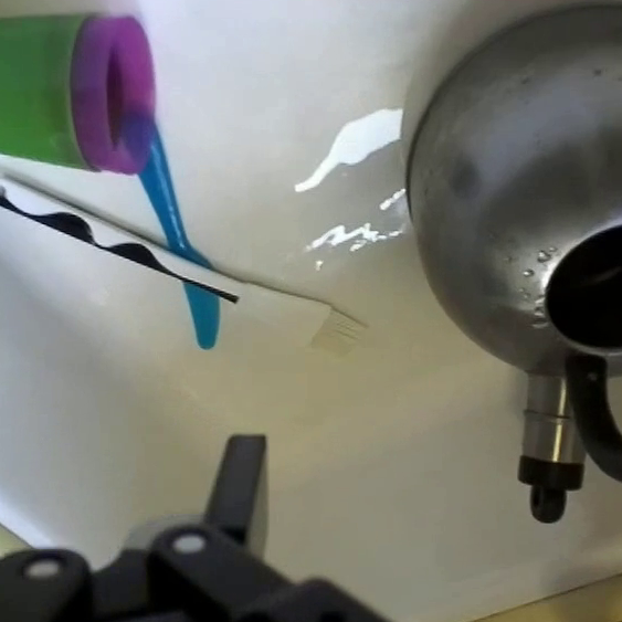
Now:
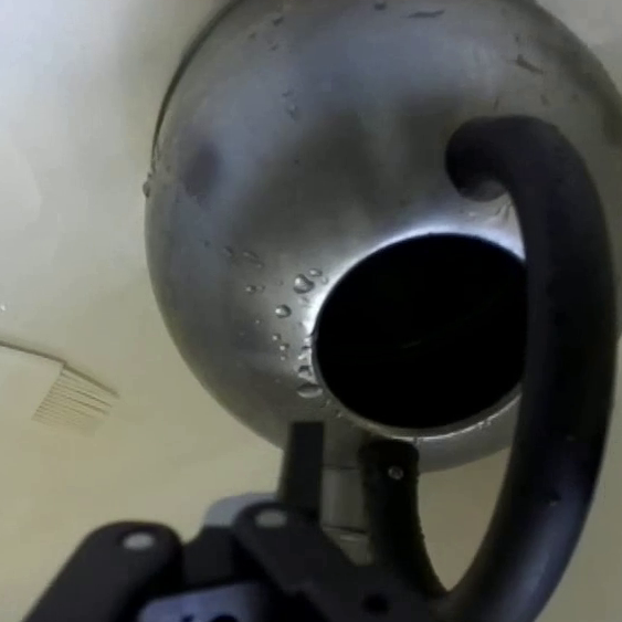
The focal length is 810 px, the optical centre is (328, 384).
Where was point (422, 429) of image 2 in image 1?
[611, 347]
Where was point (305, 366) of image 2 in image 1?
[539, 307]
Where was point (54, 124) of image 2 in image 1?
[341, 142]
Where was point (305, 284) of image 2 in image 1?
[545, 256]
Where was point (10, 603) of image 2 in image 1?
[283, 479]
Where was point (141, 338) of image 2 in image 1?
[387, 285]
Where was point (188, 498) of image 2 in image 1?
[412, 401]
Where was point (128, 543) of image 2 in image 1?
on the gripper
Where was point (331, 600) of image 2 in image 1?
on the gripper
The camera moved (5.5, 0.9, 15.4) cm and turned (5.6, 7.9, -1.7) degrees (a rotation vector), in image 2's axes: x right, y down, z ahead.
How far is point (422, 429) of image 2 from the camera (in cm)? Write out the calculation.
Same point in image 1: (611, 347)
Lens distortion: small
Corrected for the turn = (611, 347) rotated by (-5.6, -7.9, 1.7) degrees = (491, 433)
Parallax in x = 491 − 422 = 69 px
Pixels from centre = 491 − 328 = 163 px
Depth = (focal length × move right − pixels from centre × move ahead) ÷ parallax = (810 × 5.5 − 163 × 15.4) ÷ 69 = (4455 − 2510.2) ÷ 69 = 1944.8 ÷ 69 = 28.2 cm
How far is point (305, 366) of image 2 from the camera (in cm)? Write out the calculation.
Same point in image 1: (539, 307)
Lens distortion: small
Corrected for the turn = (539, 307) rotated by (-5.6, -7.9, 1.7) degrees = (423, 392)
Parallax in x = 423 − 305 = 118 px
Pixels from centre = 423 − 328 = 95 px
Depth = (focal length × move right − pixels from centre × move ahead) ÷ parallax = (810 × 5.5 − 95 × 15.4) ÷ 118 = (4455 − 1463) ÷ 118 = 2992 ÷ 118 = 25.4 cm
